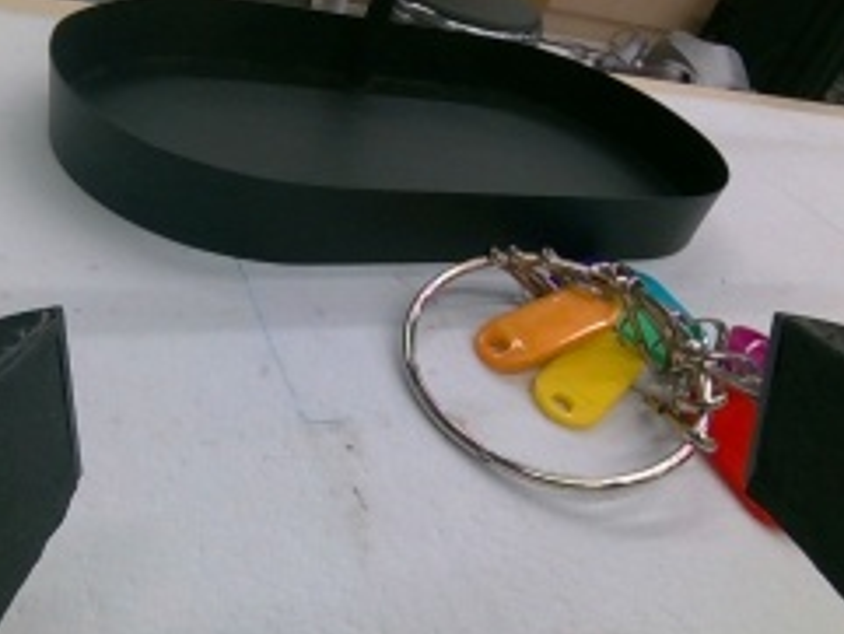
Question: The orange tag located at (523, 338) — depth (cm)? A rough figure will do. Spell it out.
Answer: twenty-four centimetres

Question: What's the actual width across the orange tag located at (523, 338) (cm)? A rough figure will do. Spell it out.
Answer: two centimetres

